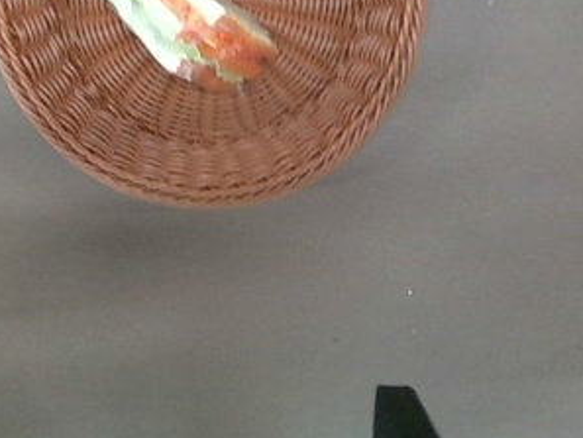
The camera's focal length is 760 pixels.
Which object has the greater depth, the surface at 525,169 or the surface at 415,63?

The surface at 525,169.

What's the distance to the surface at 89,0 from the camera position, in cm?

52.2 cm.

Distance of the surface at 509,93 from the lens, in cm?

58.5 cm.

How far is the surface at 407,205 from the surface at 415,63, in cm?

13.4 cm.

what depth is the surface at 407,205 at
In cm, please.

61.1 cm.

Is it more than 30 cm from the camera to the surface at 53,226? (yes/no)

Yes.

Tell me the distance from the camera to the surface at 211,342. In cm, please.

64.2 cm.

